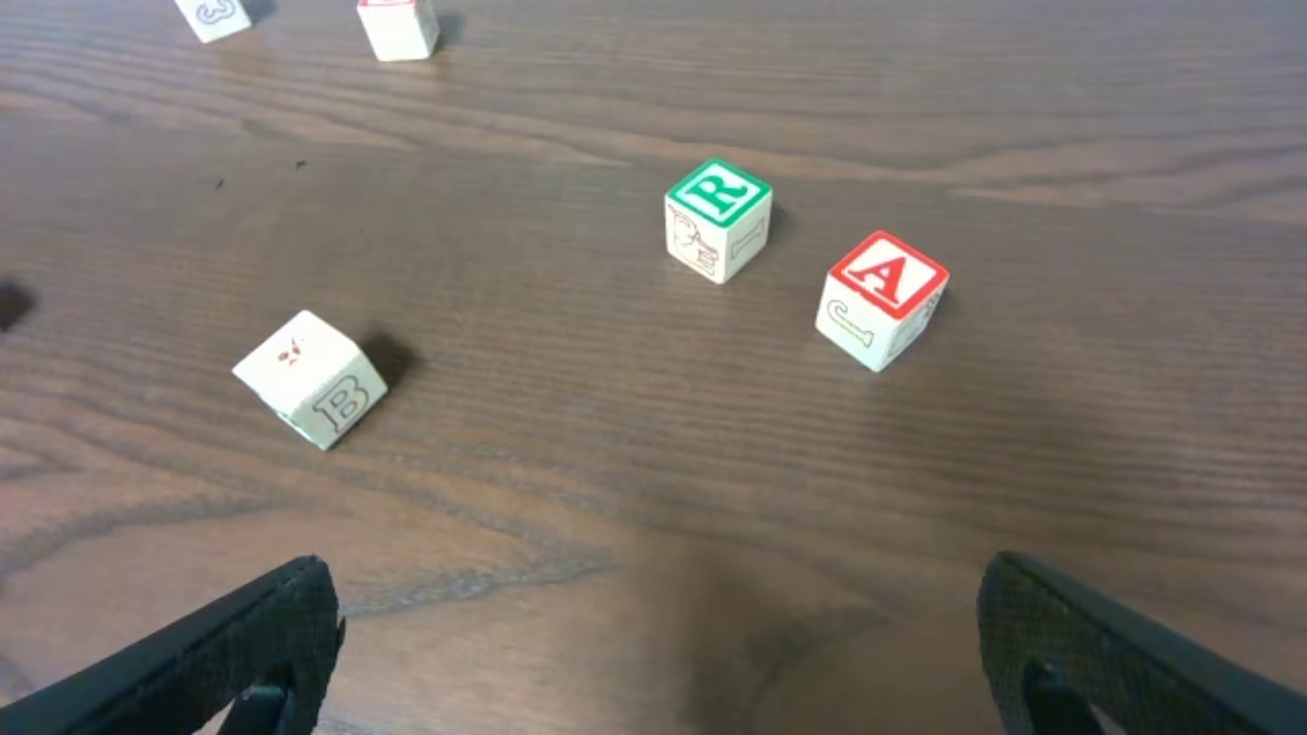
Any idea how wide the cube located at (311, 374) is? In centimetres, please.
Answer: 3.9 cm
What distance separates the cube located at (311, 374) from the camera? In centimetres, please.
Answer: 21.2 cm
